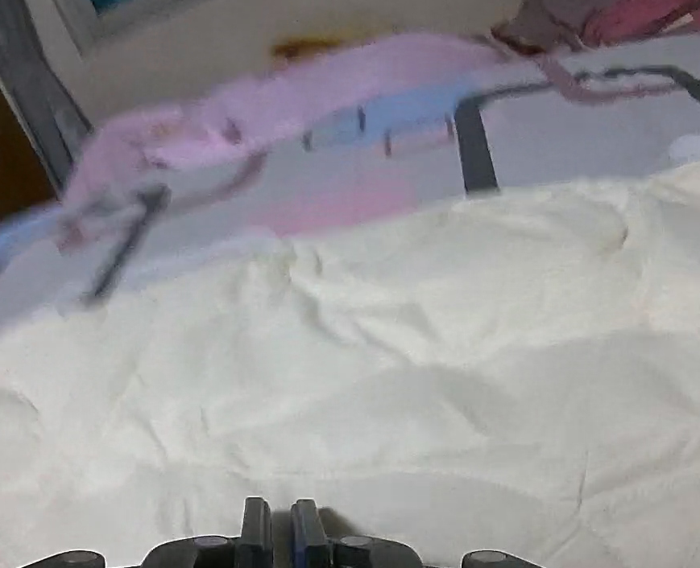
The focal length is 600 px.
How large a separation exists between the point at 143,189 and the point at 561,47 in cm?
114.6

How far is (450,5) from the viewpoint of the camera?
5.861 ft

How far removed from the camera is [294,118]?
773mm

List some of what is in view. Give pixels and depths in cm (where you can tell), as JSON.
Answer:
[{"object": "patterned bed sheet", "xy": [356, 152], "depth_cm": 58.0}, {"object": "large white garment", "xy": [397, 361]}]

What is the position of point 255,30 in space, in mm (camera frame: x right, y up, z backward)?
(-283, 839, -1832)

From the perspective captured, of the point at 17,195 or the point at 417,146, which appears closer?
the point at 417,146

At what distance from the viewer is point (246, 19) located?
5.958ft

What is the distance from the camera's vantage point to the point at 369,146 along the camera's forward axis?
1.892ft

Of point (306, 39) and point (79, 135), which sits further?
point (79, 135)

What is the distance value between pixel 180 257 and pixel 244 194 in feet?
0.340

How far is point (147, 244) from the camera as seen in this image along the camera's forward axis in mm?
564

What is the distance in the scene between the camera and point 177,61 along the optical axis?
1.877 metres

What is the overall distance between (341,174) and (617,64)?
329 mm

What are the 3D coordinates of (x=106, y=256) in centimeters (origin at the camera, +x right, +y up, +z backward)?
(-24.4, 3.3, -57.6)

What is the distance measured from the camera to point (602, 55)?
1.991 ft

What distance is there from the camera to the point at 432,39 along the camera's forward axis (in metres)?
0.929

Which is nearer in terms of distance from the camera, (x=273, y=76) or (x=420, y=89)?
(x=420, y=89)

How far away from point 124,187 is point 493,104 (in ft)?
1.474
